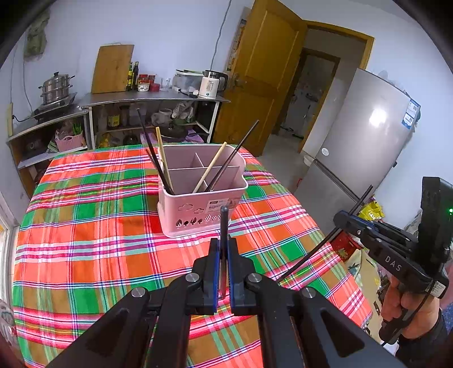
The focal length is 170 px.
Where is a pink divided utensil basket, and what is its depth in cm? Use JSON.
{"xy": [184, 212], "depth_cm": 28.1}
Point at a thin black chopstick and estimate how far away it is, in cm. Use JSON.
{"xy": [155, 160], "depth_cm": 21.2}
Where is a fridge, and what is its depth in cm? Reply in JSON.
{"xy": [351, 145], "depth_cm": 83.5}
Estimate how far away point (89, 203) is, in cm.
29.4
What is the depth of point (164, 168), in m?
0.252
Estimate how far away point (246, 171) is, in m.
0.520
